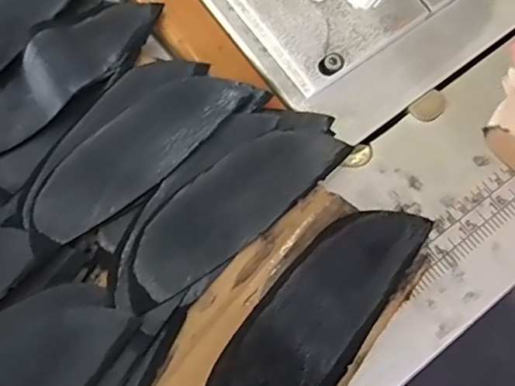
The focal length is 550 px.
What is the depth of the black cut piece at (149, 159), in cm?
31.5
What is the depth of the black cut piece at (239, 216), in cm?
30.8
